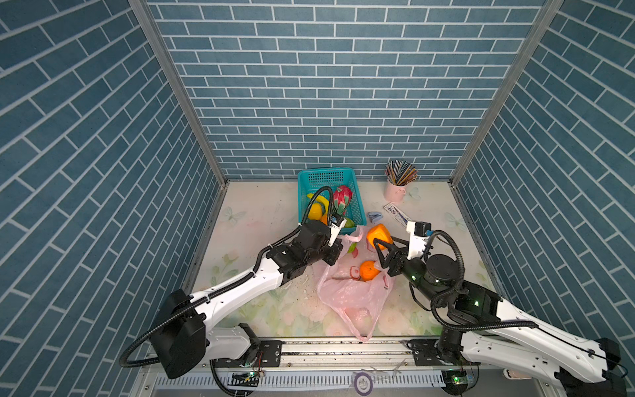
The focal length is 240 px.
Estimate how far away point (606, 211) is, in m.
0.59
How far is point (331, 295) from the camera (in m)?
0.77
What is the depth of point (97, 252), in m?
0.59
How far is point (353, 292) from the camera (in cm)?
76.4
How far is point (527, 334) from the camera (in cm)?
45.5
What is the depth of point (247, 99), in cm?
94.4
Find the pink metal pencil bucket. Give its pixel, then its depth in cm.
(394, 193), 109.1 cm
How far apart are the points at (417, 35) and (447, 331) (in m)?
0.90
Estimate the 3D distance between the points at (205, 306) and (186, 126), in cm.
80.2
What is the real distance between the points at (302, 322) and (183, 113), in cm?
89.6
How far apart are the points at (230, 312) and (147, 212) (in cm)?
49.1
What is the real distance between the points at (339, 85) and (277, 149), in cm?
40.5
